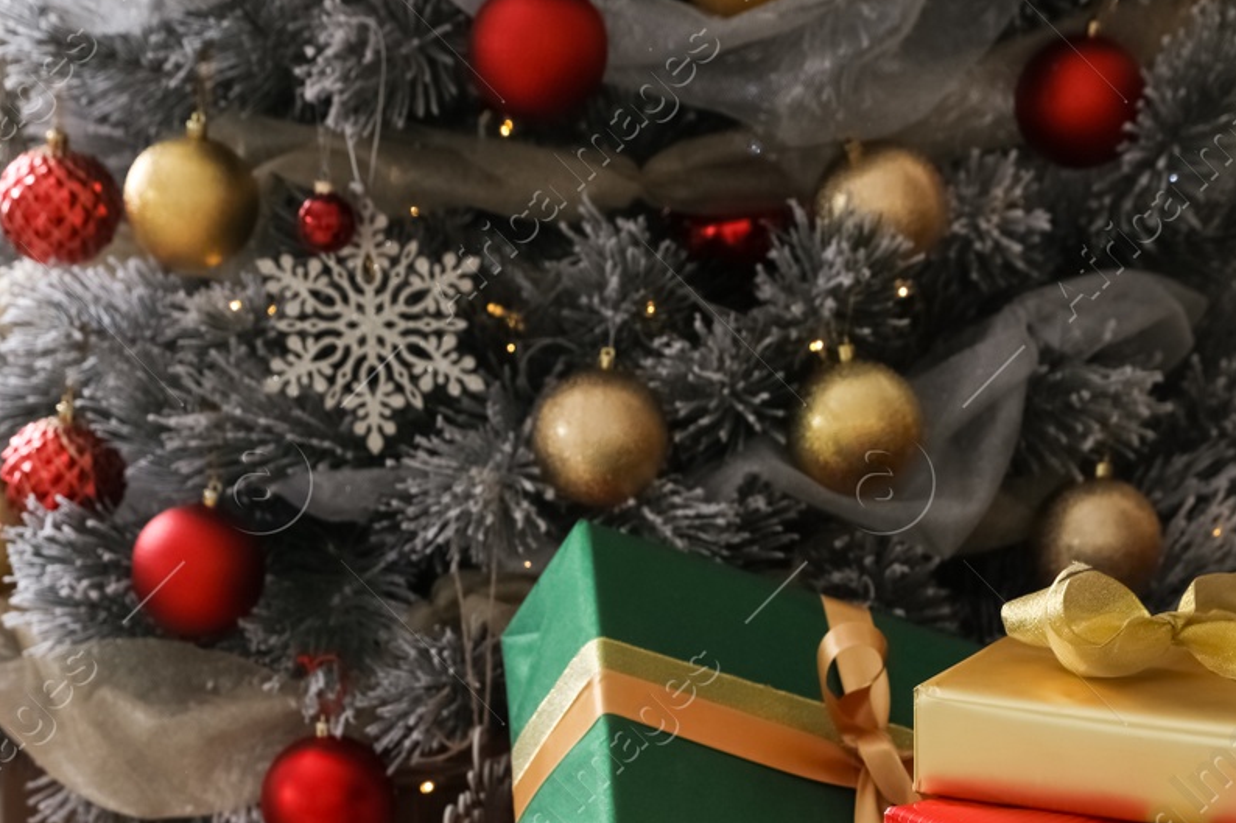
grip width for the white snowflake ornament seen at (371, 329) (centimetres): 10
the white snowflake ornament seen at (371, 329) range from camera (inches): 63
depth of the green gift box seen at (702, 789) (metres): 1.38
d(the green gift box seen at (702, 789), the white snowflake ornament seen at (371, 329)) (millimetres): 335
